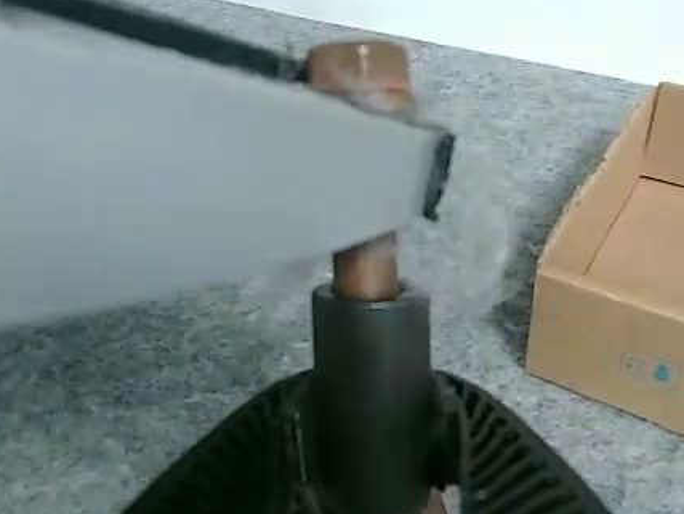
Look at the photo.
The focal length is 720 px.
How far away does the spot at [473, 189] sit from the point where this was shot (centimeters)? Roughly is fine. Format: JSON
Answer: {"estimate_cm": 35}
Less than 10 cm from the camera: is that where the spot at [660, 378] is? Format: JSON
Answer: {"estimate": false}
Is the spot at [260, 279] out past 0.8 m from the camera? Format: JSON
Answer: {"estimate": false}
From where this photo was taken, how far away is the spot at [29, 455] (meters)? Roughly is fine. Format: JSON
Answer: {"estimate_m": 0.25}
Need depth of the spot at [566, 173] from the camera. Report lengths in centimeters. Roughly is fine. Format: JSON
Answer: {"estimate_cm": 35}
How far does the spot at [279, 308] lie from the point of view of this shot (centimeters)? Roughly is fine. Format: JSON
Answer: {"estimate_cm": 29}
